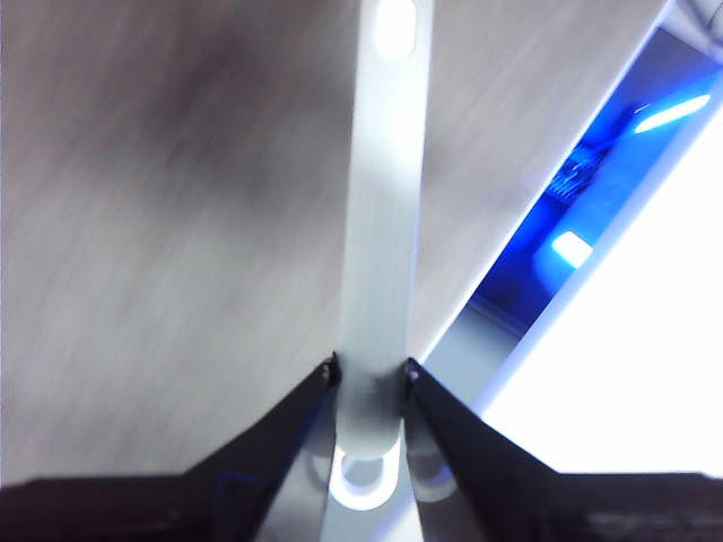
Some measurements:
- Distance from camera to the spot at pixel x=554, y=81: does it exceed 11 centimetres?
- yes
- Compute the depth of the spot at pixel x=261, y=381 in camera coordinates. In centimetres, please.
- 26.0 centimetres
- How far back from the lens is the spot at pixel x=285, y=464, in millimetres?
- 81 millimetres
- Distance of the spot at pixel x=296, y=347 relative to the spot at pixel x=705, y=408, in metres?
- 0.200 metres
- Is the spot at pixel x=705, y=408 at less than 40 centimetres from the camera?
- yes
